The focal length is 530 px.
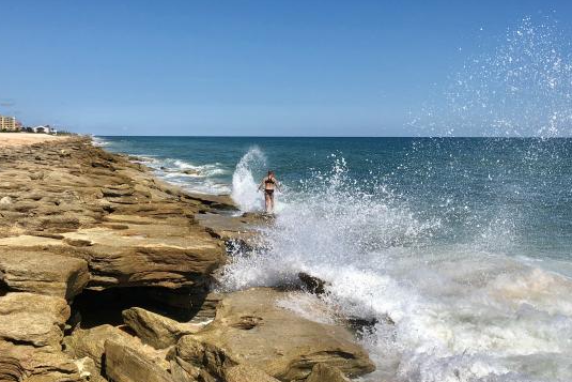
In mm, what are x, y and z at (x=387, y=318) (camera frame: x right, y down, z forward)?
(1527, 1913, 7987)

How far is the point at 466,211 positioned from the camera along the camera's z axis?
2074 cm

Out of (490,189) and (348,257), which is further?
(490,189)

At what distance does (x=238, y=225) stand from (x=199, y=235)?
638 centimetres

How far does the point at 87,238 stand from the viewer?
24.0 feet

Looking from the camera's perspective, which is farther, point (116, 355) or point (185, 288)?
point (185, 288)

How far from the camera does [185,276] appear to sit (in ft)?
23.9

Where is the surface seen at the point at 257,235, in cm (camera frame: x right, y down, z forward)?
(-66, 103, 1229)

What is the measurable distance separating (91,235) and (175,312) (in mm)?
1607

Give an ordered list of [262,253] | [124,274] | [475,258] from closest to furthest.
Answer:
[124,274]
[262,253]
[475,258]

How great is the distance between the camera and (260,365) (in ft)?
19.5

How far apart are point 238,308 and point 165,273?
119cm

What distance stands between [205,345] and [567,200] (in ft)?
75.5

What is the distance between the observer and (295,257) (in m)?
10.1

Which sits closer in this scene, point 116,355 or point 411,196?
point 116,355

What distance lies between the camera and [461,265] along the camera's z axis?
11.4 m

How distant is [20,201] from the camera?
9.44 metres

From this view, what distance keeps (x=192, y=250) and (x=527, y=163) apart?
51.5 meters

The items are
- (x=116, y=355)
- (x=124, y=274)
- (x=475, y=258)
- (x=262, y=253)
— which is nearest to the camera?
(x=116, y=355)

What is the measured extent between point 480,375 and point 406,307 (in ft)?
7.19

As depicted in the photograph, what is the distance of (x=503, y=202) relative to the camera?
2387 centimetres

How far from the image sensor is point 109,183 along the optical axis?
16868mm

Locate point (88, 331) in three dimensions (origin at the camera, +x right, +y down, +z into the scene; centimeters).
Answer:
(-229, 162, 623)
